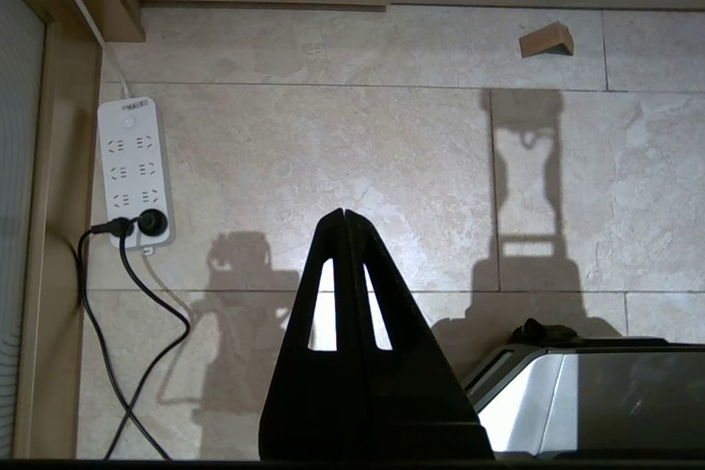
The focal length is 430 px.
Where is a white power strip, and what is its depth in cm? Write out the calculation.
Position in the image: (132, 136)
Edge pixels: (128, 99), (144, 247)
Size in the image = √((144 - 128)² + (247 - 99)²) = 149 px
True size ≈ 22.6 cm
Depth = focal length · true size / size in the image = 430 · 22.6 / 149 = 65.2 cm
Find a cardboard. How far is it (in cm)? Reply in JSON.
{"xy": [549, 40], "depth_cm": 66.9}
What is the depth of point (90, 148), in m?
0.65
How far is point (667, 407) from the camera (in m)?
0.40
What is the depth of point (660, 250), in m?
0.67
